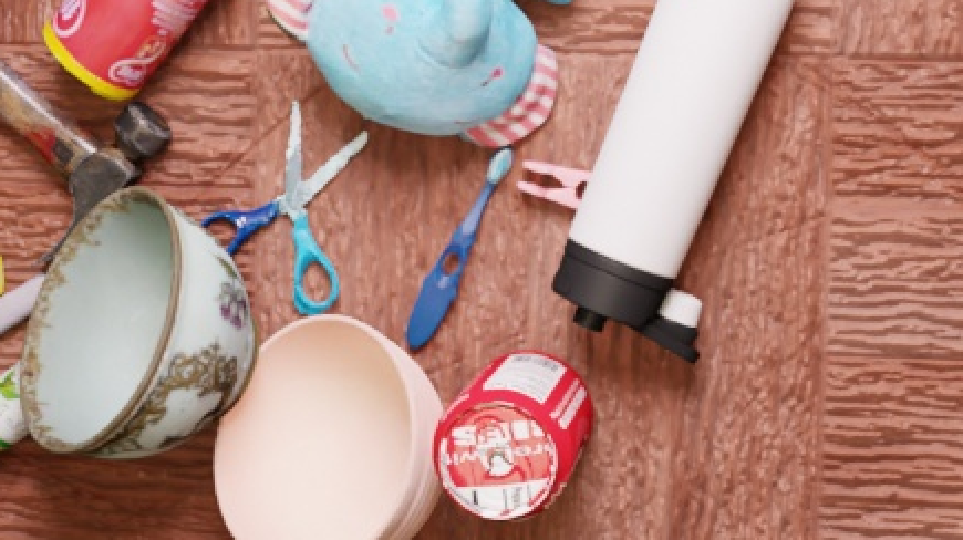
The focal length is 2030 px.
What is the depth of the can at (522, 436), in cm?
112.0
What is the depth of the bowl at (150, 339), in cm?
118.1
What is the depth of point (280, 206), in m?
1.201
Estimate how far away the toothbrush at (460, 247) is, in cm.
118.3
